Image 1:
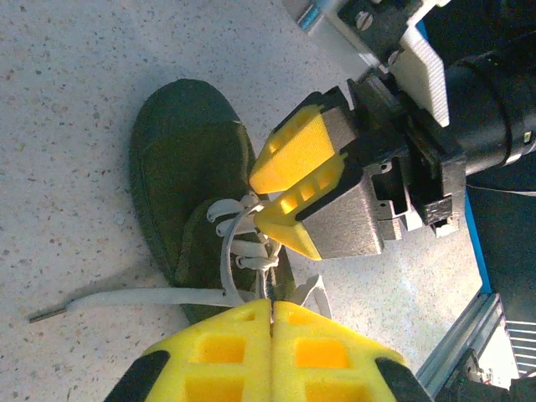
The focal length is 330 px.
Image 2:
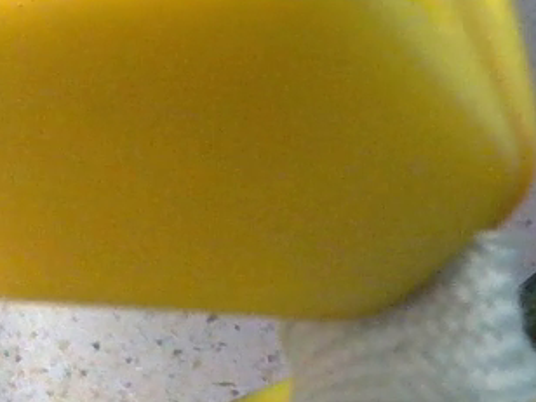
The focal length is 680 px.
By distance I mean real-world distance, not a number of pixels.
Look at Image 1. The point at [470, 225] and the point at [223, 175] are 26.6 in apart.
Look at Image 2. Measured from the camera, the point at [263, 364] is 9.1 in away.
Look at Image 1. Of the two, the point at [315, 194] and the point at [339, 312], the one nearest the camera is the point at [315, 194].
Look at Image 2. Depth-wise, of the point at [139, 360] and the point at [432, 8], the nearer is the point at [432, 8].
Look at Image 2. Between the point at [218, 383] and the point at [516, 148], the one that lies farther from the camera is the point at [218, 383].
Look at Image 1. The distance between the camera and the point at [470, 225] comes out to 27.7 in.
